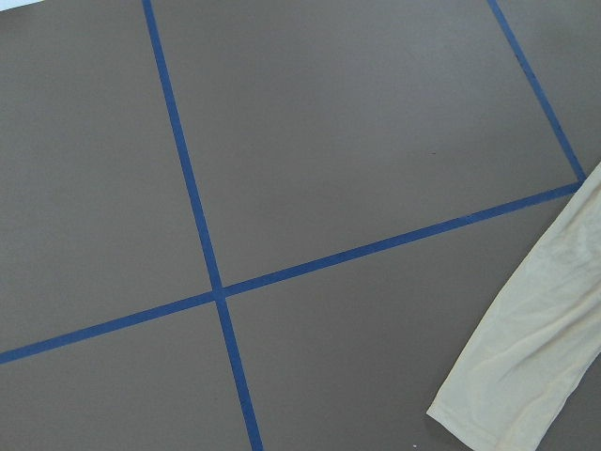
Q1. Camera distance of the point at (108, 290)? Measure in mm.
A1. 423 millimeters

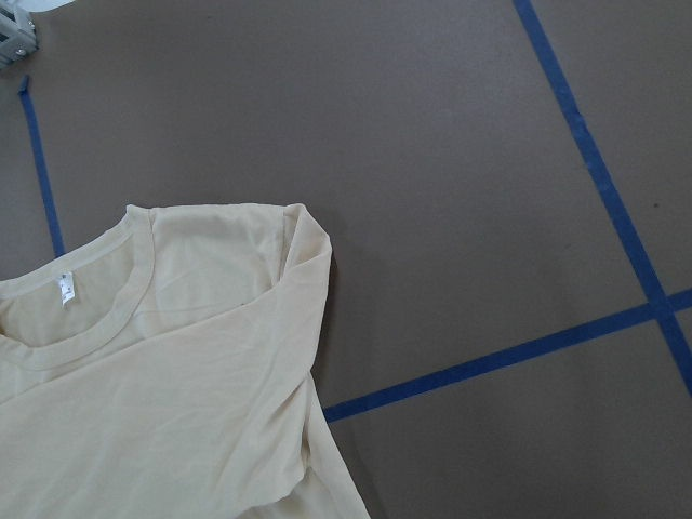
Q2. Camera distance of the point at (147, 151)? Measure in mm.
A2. 400 millimeters

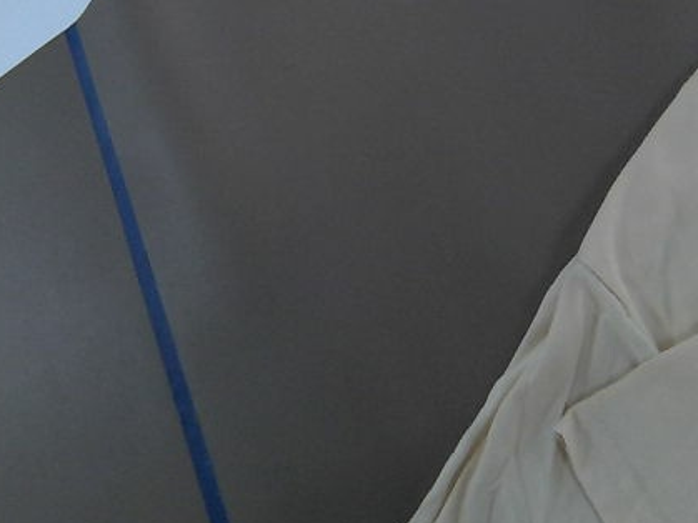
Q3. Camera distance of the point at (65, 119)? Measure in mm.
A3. 463 millimeters

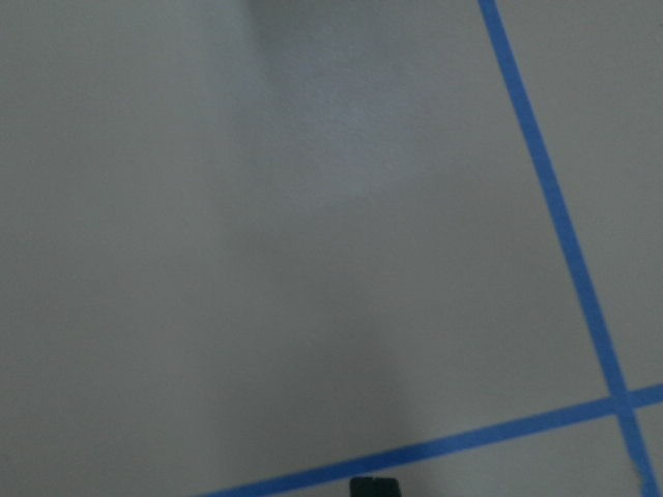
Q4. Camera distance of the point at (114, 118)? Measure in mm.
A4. 329 millimeters

